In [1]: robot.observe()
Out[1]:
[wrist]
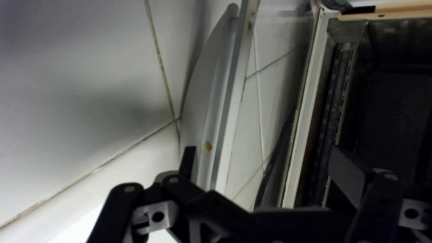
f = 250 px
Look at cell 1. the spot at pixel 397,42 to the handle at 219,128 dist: 294 millimeters
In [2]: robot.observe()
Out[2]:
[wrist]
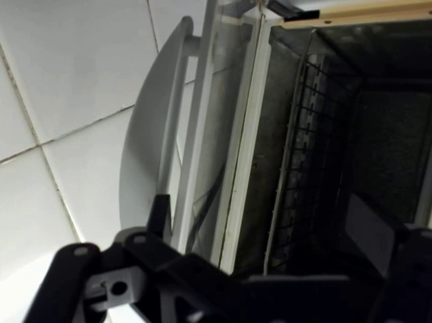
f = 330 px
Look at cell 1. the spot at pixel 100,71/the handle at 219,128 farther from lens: The handle at 219,128
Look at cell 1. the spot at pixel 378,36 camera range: 301 millimeters
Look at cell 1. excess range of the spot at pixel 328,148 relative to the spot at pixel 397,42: 61 millimeters
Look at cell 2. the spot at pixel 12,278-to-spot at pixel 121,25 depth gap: 30 millimeters
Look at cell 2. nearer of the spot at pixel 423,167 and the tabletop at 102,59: The tabletop at 102,59
